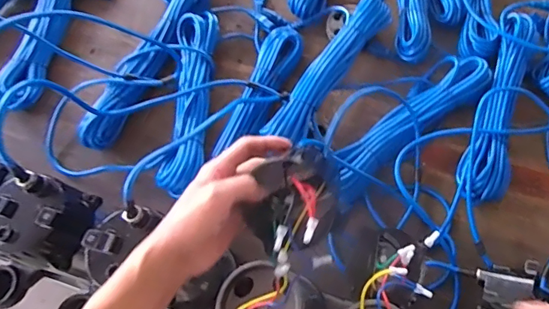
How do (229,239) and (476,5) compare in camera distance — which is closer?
(229,239)

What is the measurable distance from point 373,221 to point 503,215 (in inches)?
8.57

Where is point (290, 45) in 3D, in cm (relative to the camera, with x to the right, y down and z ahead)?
(3.0, -19.2, 79.6)

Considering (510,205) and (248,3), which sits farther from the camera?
(248,3)

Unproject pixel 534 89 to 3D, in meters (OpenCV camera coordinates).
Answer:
(0.449, -0.111, 0.718)

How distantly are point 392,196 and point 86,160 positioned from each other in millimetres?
525

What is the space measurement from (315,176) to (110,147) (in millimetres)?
476

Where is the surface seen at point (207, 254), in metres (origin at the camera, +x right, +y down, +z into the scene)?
(-0.058, 0.090, 0.442)

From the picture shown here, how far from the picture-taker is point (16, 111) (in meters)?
0.850

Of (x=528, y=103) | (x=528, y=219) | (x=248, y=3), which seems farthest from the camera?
(x=248, y=3)

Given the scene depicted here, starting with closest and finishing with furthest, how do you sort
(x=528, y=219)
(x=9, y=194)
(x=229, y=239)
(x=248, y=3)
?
(x=229, y=239), (x=9, y=194), (x=528, y=219), (x=248, y=3)

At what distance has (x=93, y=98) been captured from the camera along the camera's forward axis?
2.734ft

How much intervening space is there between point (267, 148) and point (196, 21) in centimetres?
45.3

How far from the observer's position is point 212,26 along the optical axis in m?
0.845

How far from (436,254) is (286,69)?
1.289ft

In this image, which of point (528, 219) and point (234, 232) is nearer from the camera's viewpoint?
point (234, 232)

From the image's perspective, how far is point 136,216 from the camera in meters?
0.492

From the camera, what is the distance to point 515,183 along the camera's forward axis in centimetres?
71.0

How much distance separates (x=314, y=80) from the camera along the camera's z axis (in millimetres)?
740

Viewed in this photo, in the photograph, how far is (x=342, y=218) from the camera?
0.714m

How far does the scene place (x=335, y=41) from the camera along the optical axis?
2.501 ft

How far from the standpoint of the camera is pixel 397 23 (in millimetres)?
802

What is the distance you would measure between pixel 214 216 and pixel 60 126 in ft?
1.704
